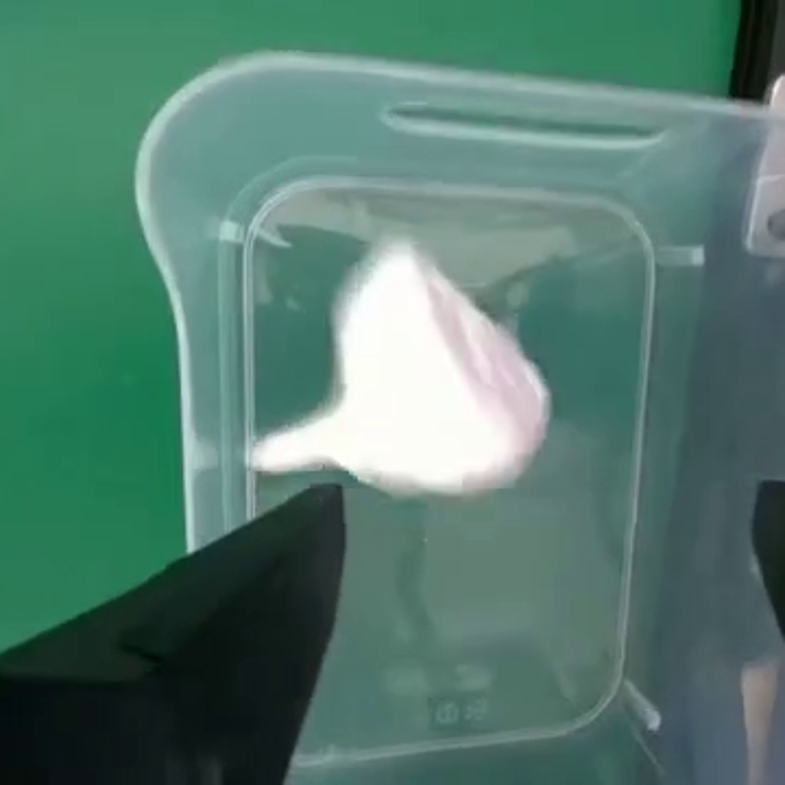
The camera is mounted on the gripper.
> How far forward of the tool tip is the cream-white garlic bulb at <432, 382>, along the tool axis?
61 mm from the fingertips.
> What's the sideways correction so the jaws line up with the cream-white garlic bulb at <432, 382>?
Just about 26 mm to the left.
